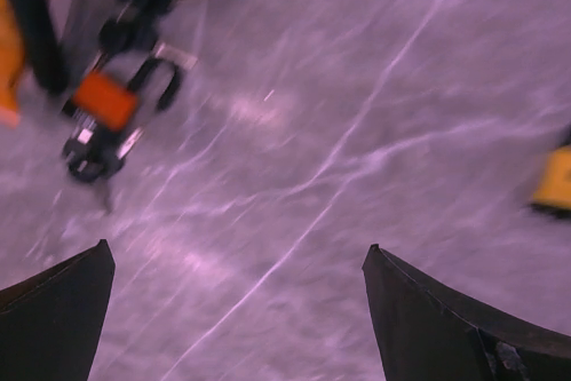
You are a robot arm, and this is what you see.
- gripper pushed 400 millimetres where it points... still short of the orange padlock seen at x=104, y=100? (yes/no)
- No.
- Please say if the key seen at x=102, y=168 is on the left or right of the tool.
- Hmm, left.
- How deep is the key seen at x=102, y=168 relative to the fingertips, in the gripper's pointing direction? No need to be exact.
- Looks like 163 millimetres.
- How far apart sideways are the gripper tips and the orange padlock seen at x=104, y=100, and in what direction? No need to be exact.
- Roughly 108 millimetres left for the orange padlock seen at x=104, y=100.
